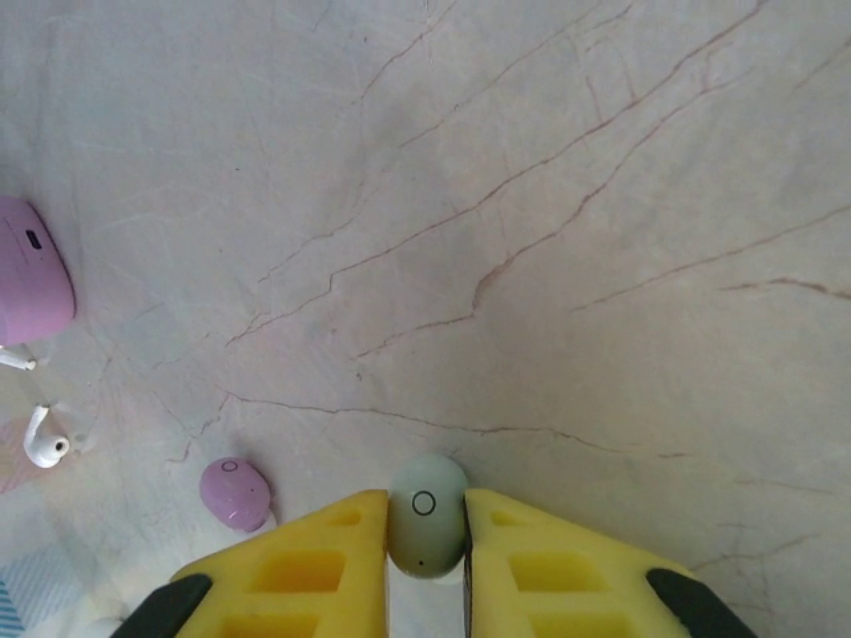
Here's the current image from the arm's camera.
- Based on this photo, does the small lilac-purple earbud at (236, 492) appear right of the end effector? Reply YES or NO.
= NO
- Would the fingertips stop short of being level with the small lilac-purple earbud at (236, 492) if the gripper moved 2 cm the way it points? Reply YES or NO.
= YES
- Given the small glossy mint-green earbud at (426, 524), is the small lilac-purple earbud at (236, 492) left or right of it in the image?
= left
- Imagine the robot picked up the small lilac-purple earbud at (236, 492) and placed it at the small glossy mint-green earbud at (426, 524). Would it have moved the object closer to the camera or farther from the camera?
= closer
